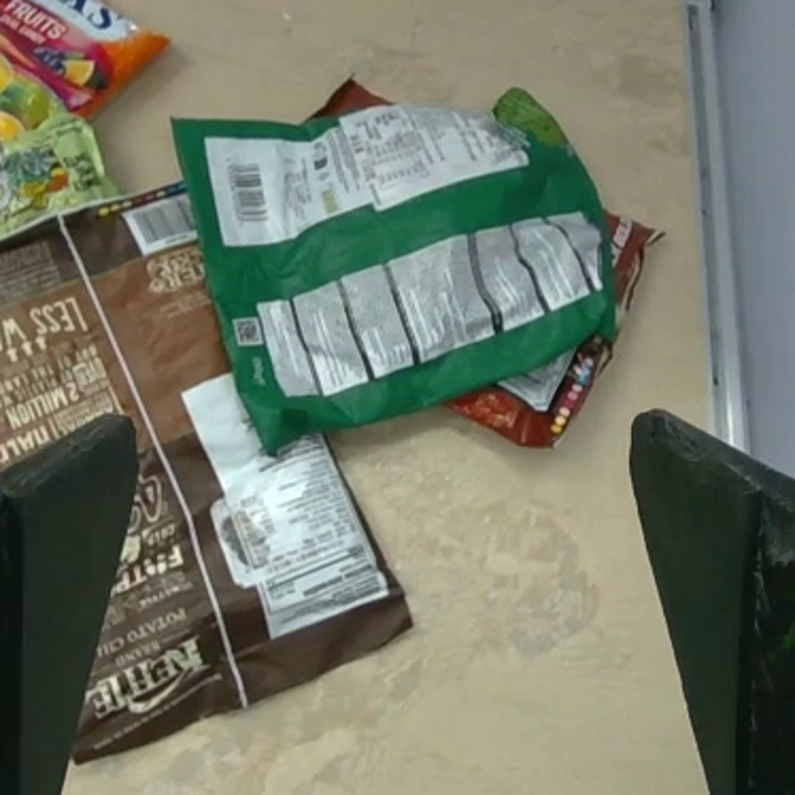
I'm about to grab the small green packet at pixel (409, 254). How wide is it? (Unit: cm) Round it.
About 23 centimeters
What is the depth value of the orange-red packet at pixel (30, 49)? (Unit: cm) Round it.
About 49 centimeters
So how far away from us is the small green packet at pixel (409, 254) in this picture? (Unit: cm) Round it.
About 46 centimeters
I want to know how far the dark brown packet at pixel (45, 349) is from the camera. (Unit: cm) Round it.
About 43 centimeters
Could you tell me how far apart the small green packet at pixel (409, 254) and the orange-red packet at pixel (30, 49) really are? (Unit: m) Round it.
About 0.26 meters
